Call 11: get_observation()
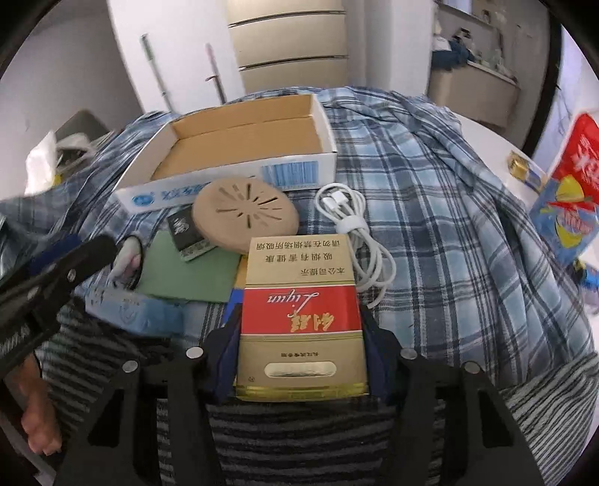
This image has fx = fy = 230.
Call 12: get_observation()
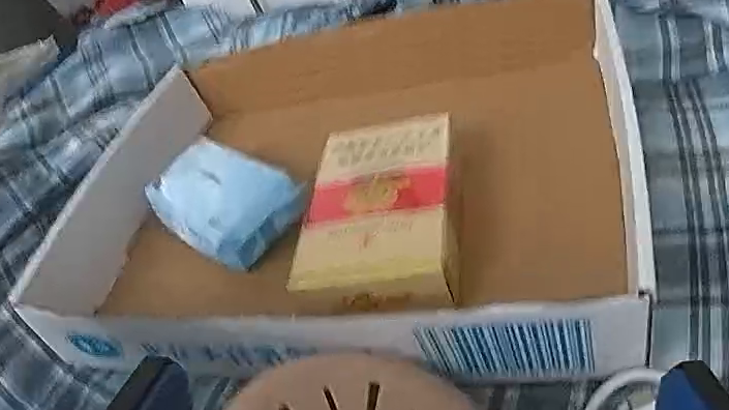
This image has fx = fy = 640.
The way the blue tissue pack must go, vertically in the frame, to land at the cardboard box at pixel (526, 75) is up.
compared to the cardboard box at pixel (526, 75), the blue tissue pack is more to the left in this shot.
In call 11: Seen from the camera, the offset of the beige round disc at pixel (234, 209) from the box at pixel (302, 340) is 5 centimetres left, 7 centimetres up and 7 centimetres forward.
